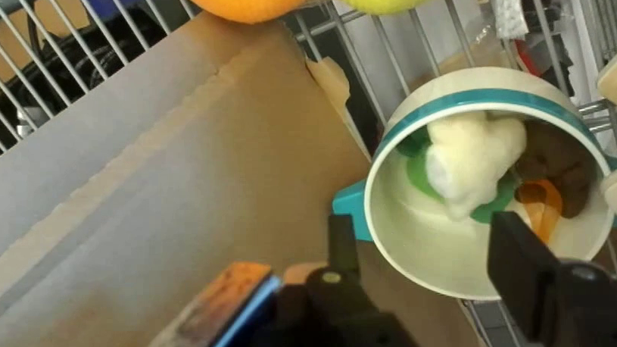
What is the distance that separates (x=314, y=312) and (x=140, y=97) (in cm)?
17.0

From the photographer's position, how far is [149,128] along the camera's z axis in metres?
0.254

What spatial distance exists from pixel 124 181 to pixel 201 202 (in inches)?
1.52

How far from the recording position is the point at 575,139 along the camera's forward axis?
0.271 metres

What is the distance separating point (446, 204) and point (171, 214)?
16.2 cm

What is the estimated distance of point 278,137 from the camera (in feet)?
1.008

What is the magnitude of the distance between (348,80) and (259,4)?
0.090 meters

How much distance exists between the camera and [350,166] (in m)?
0.349

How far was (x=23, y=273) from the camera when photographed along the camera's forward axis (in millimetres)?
207

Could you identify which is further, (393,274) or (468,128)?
(393,274)

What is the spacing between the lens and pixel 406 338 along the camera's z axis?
9.5 centimetres

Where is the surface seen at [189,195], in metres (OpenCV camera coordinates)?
(-0.055, 0.010, 0.261)

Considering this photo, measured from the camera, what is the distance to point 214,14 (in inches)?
11.45

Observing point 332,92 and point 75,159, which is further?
point 332,92

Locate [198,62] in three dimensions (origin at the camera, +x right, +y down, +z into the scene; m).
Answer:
(-0.054, -0.055, 0.278)

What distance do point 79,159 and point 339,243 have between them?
134 mm

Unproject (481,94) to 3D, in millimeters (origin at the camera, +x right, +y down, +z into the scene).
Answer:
(82, -38, 262)

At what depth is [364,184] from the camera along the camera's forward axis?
30.9 cm

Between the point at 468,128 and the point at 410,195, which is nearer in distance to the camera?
the point at 468,128

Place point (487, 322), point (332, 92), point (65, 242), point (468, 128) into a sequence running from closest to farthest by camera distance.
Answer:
point (65, 242) → point (468, 128) → point (332, 92) → point (487, 322)

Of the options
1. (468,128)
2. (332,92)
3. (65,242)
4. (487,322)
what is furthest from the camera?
(487,322)

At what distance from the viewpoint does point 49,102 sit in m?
0.524

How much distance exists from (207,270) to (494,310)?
24.5 centimetres
